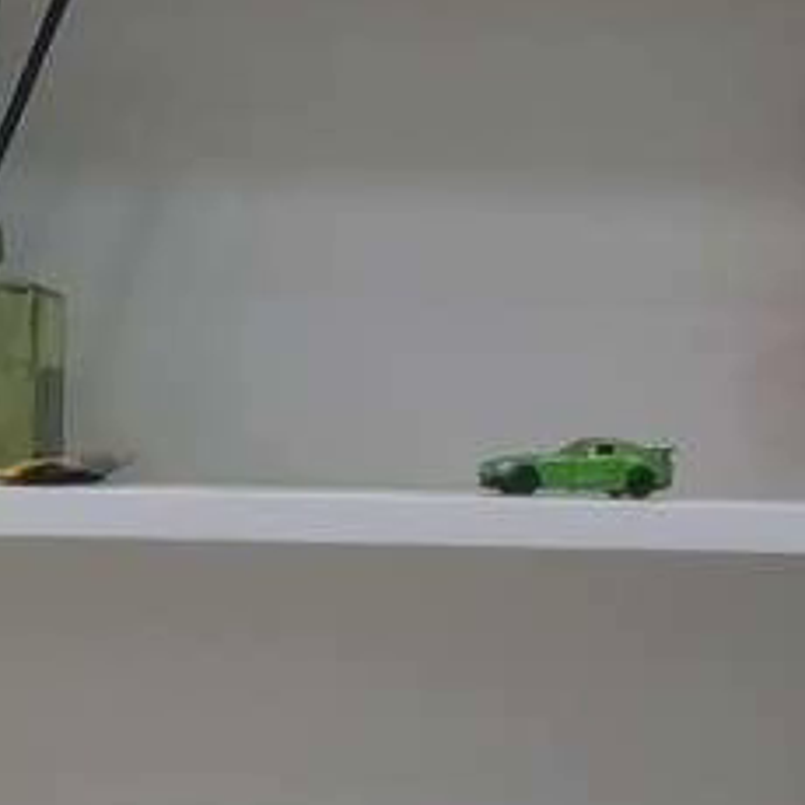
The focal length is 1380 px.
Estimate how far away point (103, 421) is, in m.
0.748
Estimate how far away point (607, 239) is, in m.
0.746
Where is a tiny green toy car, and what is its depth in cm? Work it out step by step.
Pixel: (593, 463)
Edges: (481, 467), (673, 467)
Apparent size = 673 - 481 = 192 px
Real size: about 8.1 cm
Depth = focal length * real size / apparent size = 1380 * 8.1 / 192 = 58.2 cm
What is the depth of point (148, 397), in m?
0.747
